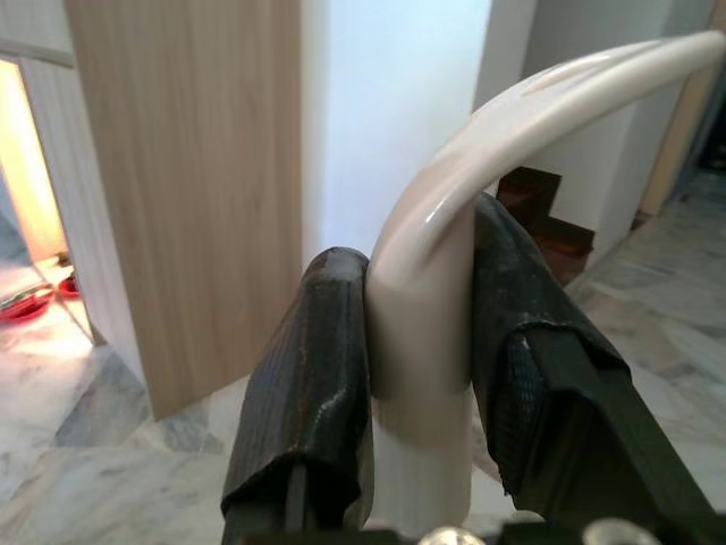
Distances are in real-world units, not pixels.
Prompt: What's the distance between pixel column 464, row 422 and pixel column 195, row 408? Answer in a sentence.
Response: Pixel column 464, row 422 and pixel column 195, row 408 are 116.3 cm apart.

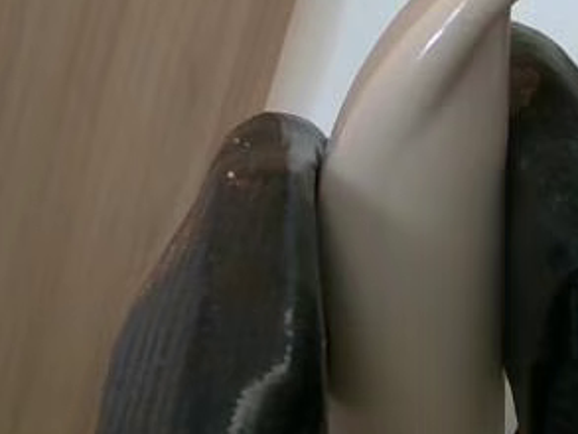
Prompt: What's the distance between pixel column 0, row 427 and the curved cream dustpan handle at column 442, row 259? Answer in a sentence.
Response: Pixel column 0, row 427 and the curved cream dustpan handle at column 442, row 259 are 109.9 cm apart.

